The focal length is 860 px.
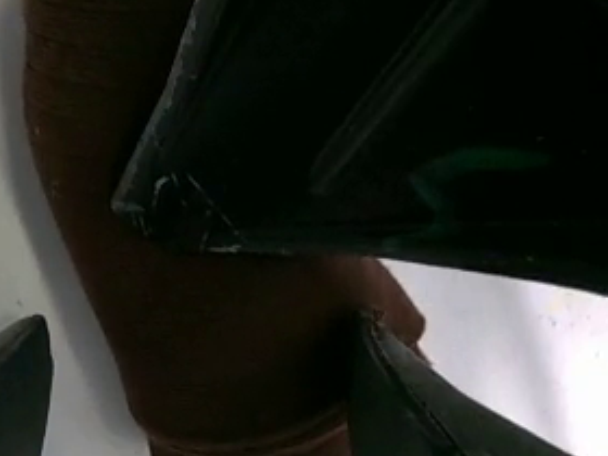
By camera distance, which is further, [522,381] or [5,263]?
[522,381]

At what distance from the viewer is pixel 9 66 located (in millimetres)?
144

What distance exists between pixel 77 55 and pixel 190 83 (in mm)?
27

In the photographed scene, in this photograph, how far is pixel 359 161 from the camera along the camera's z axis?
0.10 meters

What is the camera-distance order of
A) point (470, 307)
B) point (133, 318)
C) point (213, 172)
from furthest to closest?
point (470, 307), point (133, 318), point (213, 172)

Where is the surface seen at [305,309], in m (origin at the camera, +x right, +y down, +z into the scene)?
(0.000, 0.013, 0.139)

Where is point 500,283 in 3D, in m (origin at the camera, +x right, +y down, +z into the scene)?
(0.049, 0.014, 0.222)

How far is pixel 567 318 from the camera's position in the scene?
0.784 feet

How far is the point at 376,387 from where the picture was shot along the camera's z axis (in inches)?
4.60

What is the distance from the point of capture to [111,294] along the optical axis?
138 mm

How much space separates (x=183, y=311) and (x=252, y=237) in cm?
2.3

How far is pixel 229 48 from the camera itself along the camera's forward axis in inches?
3.88

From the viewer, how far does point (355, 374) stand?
0.447ft

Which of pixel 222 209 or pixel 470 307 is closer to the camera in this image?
pixel 222 209

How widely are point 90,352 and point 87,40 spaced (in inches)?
2.67

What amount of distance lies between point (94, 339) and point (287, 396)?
0.04m

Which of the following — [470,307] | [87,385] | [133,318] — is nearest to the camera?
[133,318]

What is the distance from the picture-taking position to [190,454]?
145mm

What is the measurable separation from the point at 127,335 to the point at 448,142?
2.68 inches

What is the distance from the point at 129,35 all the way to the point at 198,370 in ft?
0.18

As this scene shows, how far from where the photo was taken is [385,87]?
9.5cm

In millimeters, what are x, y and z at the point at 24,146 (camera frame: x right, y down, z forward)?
(-50, -15, 149)
